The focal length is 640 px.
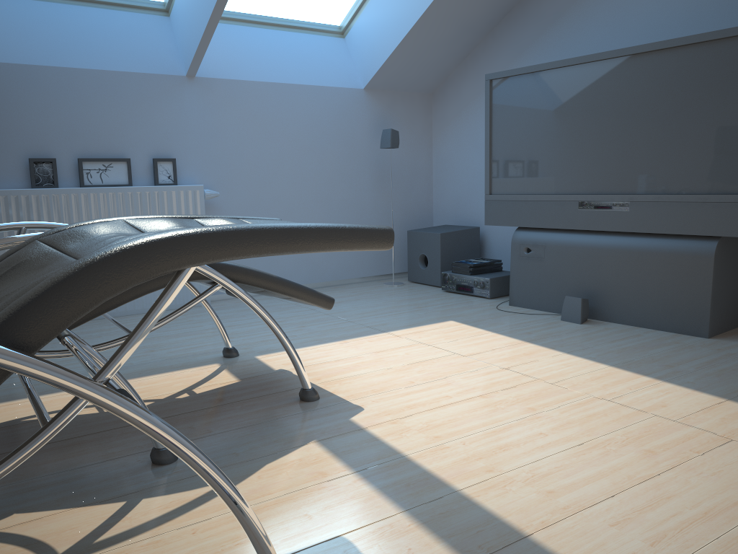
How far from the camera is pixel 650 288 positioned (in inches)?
130

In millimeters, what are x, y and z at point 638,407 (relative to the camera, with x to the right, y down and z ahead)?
(925, 450, 2197)

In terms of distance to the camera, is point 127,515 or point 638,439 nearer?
point 127,515

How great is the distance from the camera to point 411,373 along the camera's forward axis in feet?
8.71

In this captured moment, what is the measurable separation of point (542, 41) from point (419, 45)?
0.86 metres

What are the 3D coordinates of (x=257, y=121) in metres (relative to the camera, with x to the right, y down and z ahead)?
(-0.78, -1.09, 4.48)

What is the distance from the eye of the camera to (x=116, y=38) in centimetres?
403

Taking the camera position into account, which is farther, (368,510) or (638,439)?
(638,439)

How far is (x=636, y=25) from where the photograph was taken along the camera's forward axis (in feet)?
12.3

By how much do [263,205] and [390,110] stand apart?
4.41ft

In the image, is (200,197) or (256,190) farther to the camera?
(256,190)

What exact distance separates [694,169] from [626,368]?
1.14 metres

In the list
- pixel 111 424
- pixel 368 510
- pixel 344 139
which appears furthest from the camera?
pixel 344 139

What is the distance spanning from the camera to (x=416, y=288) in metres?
4.74

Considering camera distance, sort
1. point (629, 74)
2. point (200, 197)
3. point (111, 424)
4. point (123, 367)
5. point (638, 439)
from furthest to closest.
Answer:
point (200, 197)
point (629, 74)
point (123, 367)
point (111, 424)
point (638, 439)

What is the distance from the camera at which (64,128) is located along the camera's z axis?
3.80 metres

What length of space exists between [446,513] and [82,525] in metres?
0.86

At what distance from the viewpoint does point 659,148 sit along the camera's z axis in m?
3.24

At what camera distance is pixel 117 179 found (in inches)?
156

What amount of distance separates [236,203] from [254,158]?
0.34m

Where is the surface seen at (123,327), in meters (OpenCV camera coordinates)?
(-0.82, 0.17, 2.15)

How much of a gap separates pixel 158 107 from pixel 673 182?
10.1 ft

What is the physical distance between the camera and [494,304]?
13.4 feet
